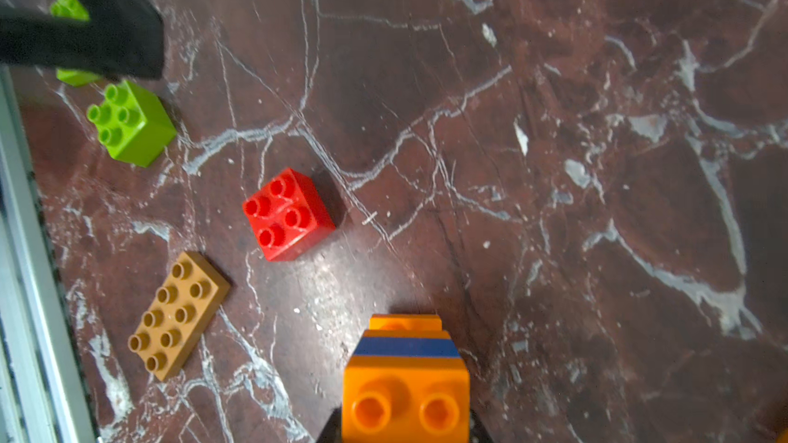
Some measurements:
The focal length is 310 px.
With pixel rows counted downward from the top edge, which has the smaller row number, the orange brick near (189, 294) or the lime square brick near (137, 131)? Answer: the lime square brick
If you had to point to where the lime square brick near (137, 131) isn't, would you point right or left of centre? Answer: right
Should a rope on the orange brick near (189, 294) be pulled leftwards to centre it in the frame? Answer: no
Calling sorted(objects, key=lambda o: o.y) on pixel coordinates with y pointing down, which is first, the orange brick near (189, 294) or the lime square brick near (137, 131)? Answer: the lime square brick
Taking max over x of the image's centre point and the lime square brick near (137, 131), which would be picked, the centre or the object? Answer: the centre
